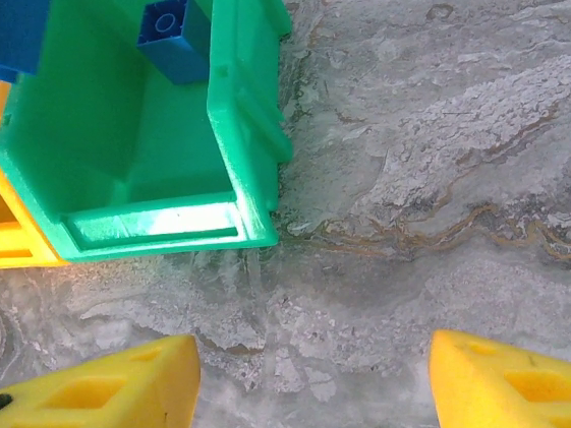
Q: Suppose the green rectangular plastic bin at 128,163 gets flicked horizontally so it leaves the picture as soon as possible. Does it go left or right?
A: Left
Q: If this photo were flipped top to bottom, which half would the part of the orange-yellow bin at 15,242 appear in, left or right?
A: Left
